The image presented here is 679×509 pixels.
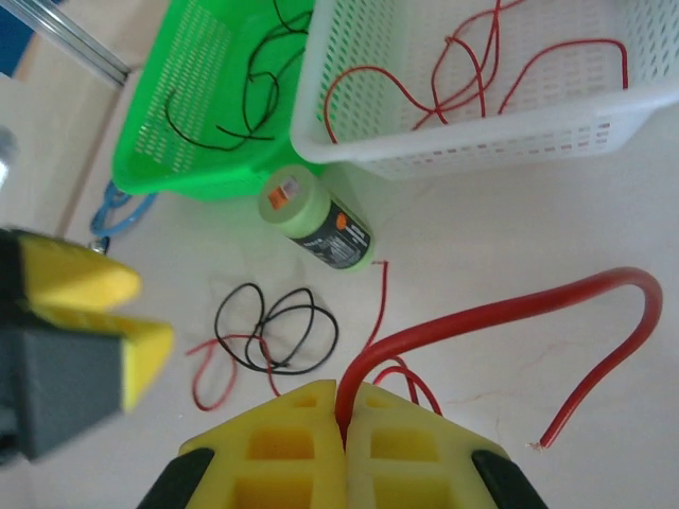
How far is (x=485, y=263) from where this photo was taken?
321 millimetres

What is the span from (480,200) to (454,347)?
12.1cm

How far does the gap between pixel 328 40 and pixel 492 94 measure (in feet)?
0.496

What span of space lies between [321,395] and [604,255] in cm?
27.4

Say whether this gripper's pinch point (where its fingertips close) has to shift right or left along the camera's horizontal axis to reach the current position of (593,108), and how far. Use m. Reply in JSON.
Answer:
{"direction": "right", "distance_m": 0.133}

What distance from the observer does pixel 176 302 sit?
0.475 m

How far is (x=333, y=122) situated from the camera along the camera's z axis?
35.0cm

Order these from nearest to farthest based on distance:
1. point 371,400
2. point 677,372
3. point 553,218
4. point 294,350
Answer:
point 371,400
point 677,372
point 553,218
point 294,350

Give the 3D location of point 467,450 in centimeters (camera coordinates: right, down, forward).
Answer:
(2.0, 3.0, 6.4)

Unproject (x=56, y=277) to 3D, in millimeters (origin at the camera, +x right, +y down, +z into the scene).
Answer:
(-144, 12, 212)

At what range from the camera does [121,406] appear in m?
0.174

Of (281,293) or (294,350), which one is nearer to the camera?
(294,350)

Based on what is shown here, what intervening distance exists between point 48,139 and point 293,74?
1.586ft

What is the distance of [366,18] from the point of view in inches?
16.09

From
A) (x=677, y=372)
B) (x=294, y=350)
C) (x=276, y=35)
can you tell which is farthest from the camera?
(x=276, y=35)

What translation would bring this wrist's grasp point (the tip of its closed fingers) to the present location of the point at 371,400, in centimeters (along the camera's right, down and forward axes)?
(0.5, -0.5, -1.1)

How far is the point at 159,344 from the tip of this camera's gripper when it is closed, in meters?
0.126

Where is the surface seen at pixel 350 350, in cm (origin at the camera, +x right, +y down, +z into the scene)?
(1.1, 8.0, 35.0)

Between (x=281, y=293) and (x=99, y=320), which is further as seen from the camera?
(x=281, y=293)

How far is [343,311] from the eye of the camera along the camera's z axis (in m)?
0.367

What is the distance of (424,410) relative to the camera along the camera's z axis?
0.077m

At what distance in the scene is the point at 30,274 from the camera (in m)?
0.199

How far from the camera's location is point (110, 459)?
43.8 cm

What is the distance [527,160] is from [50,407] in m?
0.332

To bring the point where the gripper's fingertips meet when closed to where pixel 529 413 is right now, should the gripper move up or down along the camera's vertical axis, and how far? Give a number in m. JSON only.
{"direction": "down", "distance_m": 0.070}

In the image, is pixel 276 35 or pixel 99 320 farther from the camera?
pixel 276 35

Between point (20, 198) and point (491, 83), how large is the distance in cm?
72.1
